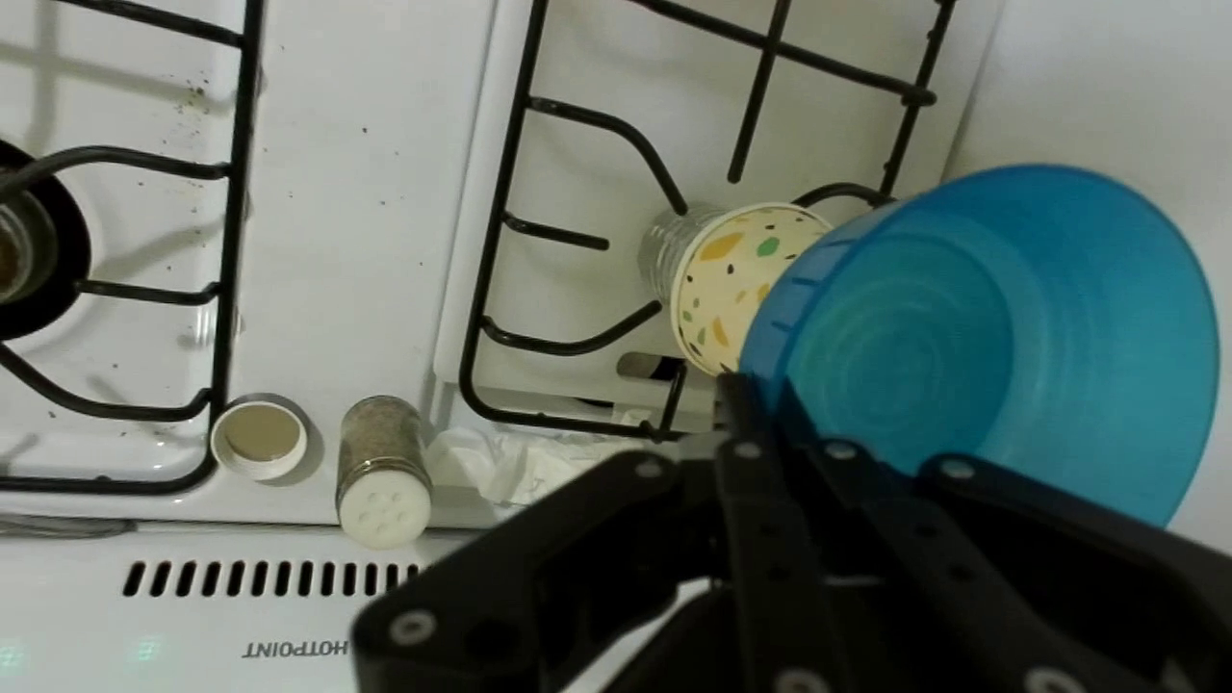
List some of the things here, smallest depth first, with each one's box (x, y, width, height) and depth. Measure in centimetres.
patterned paper cup: [639, 203, 194, 172]; 29.0 cm
pepper shaker: [336, 396, 96, 153]; 31.3 cm
small white cap: [338, 470, 92, 80]; 31.5 cm
white gas stove: [0, 0, 996, 525]; 35.9 cm
small white cap: [209, 399, 99, 82]; 37.3 cm
crumpled white tissue: [424, 428, 222, 77]; 42.8 cm

